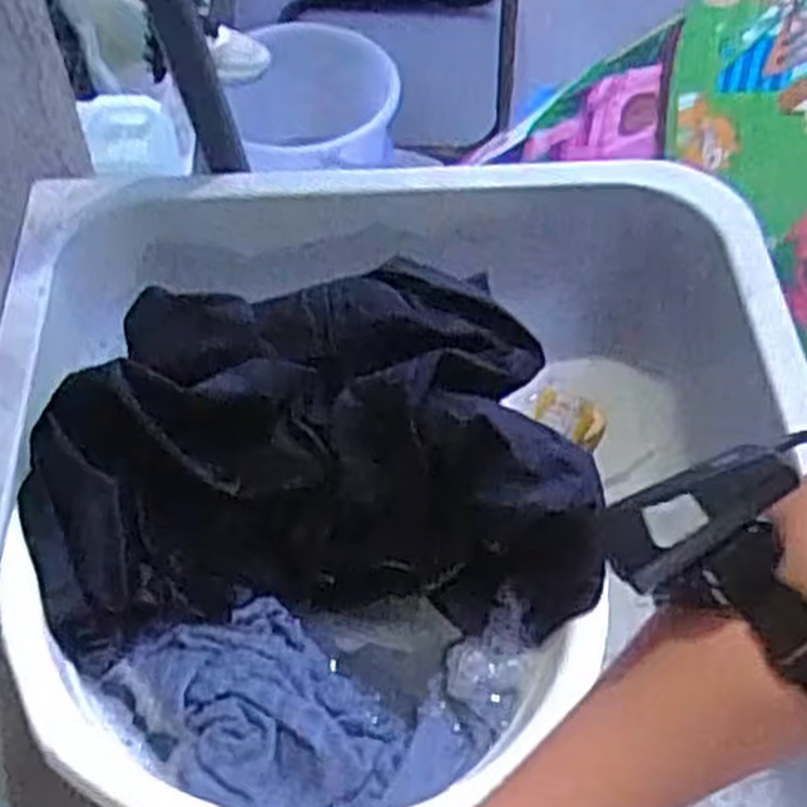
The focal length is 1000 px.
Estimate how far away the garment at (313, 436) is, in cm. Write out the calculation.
Edges: (20, 495), (598, 474)
Physical size ≈ 38.7 cm
Size in pixels = √((598 - 20)² + (495 - 474)²) = 578 px
Depth = focal length × physical size / size in pixels = 1000 × 38.7 / 578 = 67.0 cm
